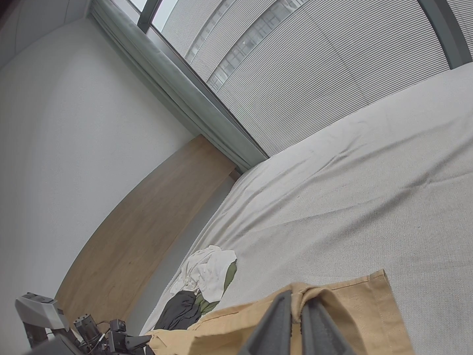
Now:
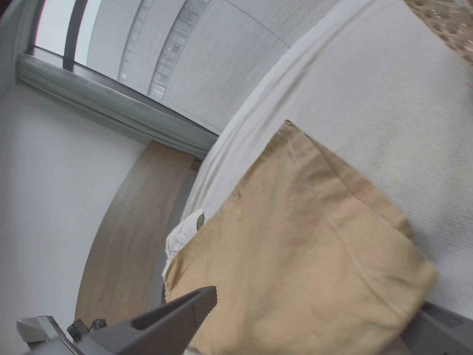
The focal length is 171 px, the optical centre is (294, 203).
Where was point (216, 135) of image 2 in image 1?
[265, 155]
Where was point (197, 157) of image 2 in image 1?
[239, 168]
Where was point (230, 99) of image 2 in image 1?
[292, 126]
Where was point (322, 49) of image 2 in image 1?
[432, 166]
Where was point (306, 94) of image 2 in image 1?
[408, 241]
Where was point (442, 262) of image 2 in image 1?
moved
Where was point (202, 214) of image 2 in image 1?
[235, 263]
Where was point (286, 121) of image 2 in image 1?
[382, 273]
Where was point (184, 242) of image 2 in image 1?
[206, 282]
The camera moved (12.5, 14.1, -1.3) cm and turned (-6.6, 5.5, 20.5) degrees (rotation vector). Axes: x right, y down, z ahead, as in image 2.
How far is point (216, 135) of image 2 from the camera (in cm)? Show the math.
Same point in image 1: (265, 155)
Lens distortion: too large to triangulate
Depth ≈ 119.7 cm
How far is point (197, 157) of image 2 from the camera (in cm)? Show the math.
Same point in image 1: (239, 168)
Lens distortion: too large to triangulate
Depth ≈ 127.3 cm
